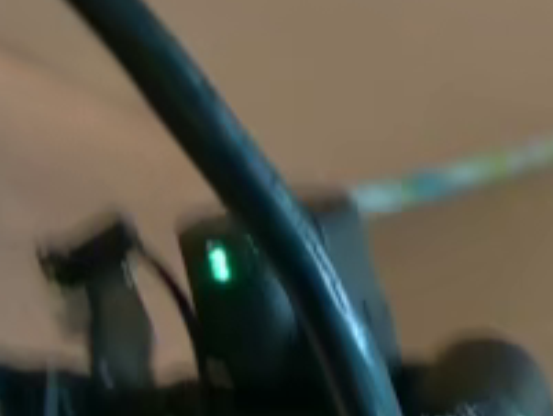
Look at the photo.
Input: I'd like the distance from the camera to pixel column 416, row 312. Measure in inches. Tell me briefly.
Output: Around 46.4 inches.
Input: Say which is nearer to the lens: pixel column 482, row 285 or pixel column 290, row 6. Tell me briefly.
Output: That would be pixel column 290, row 6.
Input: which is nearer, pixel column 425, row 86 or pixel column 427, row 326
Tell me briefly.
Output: Should be pixel column 425, row 86.
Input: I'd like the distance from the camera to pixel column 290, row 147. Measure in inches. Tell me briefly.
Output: Its depth is about 40.8 inches.
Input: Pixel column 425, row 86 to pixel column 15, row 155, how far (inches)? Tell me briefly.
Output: Straight line: 16.0 inches.
